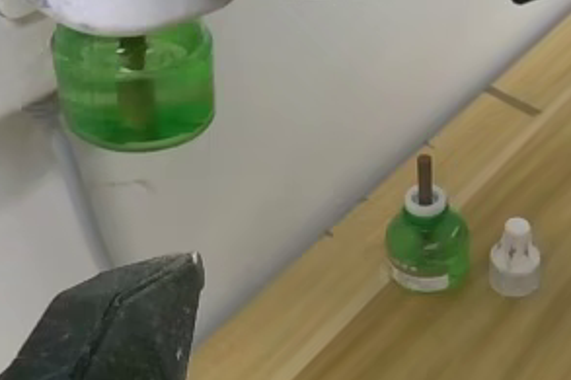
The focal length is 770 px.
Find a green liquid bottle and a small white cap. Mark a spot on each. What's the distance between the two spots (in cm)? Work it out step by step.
Green liquid bottle: at (135, 84), depth ≈ 19.9 cm
Small white cap: at (511, 258), depth ≈ 40.2 cm
Difference across the image ≈ 14.0 cm
Depth difference = 40.2 − 19.9 = 20.3 cm
Distance = √(difference across the image² + depth difference²) = √(14.0² + 20.3²) = 24.7 cm
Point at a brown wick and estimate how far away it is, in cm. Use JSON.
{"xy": [425, 174], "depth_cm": 38.8}
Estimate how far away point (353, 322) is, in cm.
40.1
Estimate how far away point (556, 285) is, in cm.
40.8
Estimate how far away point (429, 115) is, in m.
0.52
